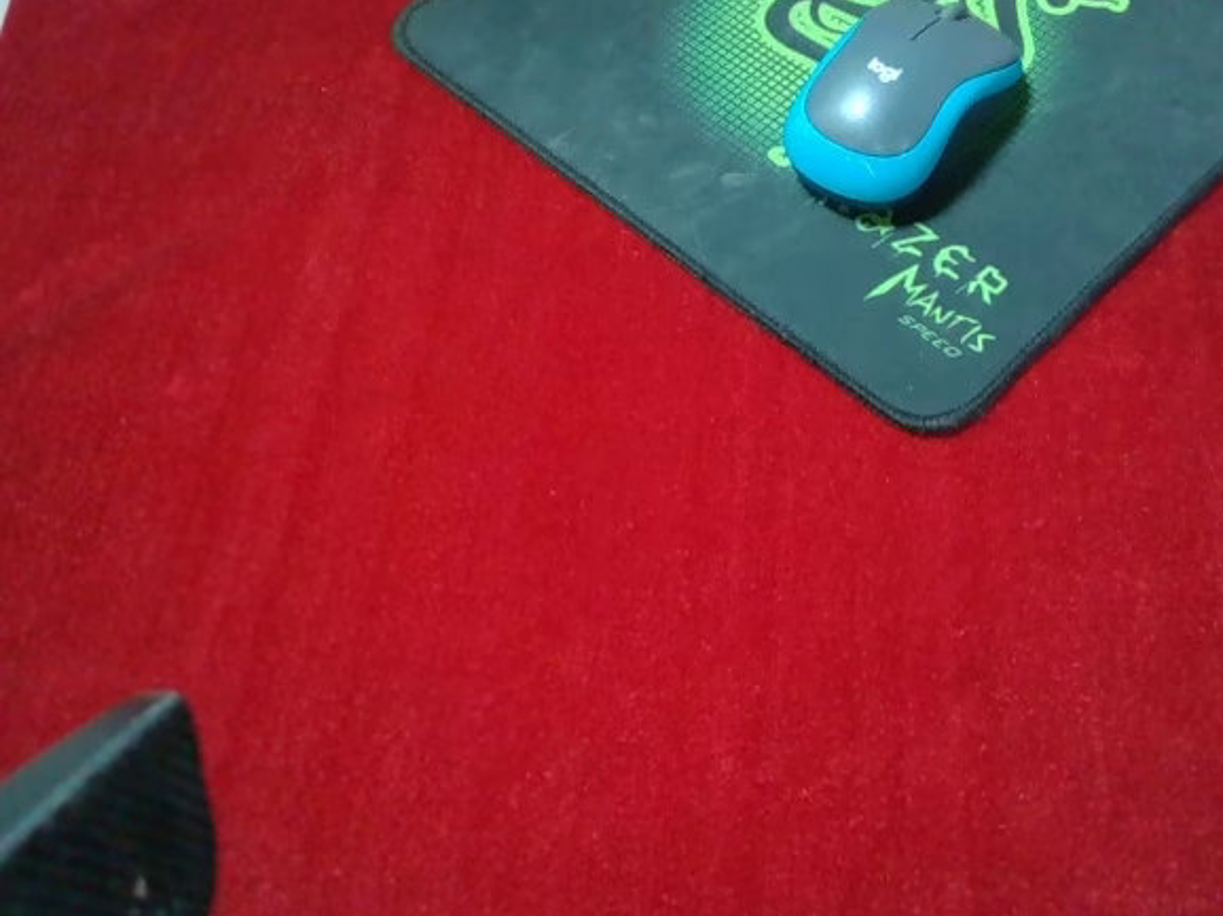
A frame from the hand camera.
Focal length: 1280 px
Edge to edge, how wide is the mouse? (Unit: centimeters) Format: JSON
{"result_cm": 5.2}
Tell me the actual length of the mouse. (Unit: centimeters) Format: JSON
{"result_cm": 8.3}
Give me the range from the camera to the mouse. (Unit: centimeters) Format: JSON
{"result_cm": 42.0}
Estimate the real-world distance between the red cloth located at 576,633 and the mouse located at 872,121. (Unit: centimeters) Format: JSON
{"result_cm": 19.1}
